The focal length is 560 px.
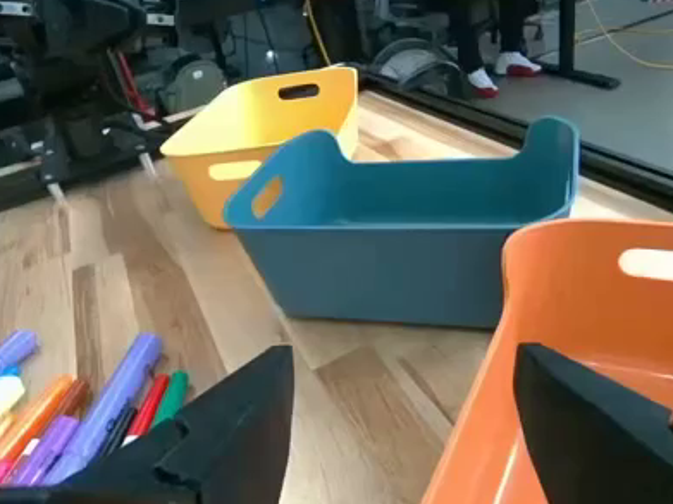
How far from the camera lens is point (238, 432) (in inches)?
2.81

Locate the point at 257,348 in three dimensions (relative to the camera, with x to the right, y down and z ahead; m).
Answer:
(-0.049, 0.061, 0.352)

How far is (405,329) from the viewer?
339 mm

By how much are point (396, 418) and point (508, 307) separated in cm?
8.6

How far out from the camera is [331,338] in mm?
347

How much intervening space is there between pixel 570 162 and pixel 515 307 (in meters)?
0.13

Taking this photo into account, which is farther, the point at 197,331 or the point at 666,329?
the point at 197,331

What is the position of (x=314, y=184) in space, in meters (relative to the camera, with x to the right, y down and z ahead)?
(-0.016, -0.051, 0.429)

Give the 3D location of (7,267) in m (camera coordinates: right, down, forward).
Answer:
(-0.306, 0.015, 0.529)

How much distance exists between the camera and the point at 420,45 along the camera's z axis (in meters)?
2.28

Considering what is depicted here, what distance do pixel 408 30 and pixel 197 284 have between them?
3309mm

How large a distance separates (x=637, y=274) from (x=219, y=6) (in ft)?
3.33

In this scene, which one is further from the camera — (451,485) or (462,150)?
(462,150)

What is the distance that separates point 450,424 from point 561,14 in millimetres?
3393

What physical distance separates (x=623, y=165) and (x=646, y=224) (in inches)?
7.86

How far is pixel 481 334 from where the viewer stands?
0.32 m

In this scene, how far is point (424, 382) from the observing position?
0.30 m

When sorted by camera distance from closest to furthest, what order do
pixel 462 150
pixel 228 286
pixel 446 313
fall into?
pixel 446 313, pixel 228 286, pixel 462 150

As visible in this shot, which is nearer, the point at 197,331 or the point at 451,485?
the point at 451,485

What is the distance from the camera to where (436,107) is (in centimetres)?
63.5

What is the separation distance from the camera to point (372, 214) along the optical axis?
17.67 inches

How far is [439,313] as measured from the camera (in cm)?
32.2

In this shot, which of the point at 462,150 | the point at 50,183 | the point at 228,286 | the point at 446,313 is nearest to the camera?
the point at 446,313
